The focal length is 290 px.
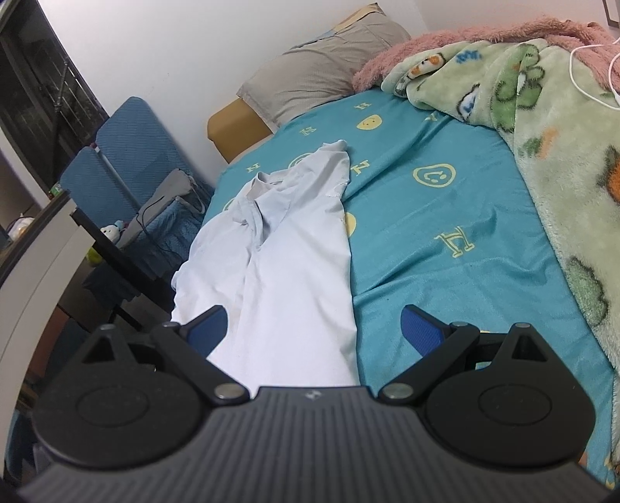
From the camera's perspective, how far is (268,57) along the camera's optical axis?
3.394ft

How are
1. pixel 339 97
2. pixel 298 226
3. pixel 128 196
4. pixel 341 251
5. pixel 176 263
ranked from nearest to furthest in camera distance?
pixel 341 251 → pixel 298 226 → pixel 339 97 → pixel 176 263 → pixel 128 196

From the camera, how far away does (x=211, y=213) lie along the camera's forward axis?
776 mm

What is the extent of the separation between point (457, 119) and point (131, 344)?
0.627 meters

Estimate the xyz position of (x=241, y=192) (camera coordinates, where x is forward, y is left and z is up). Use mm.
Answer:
(669, 174, 114)

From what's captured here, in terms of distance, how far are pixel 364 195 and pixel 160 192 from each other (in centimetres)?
107.5

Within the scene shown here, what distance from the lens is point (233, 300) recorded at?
1.372 feet

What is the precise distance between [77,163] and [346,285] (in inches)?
63.83

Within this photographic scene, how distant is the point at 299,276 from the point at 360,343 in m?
0.130

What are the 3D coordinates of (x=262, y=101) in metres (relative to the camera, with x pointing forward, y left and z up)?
(0.976, 0.193, 0.517)

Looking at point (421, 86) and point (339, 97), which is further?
point (339, 97)

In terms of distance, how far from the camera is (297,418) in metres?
0.048

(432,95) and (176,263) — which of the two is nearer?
(432,95)

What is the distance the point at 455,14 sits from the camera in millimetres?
731

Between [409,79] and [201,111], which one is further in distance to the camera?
[201,111]

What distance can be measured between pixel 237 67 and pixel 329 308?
1.154 m

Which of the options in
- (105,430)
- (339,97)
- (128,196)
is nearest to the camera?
(105,430)

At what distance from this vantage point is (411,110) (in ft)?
2.081

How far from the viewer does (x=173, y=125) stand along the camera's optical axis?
1.180m

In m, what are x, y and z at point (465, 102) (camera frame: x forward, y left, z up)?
(0.463, -0.298, 0.270)

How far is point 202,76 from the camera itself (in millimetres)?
1054

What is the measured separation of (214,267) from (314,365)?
32.4 centimetres

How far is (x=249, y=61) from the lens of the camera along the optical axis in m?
1.035
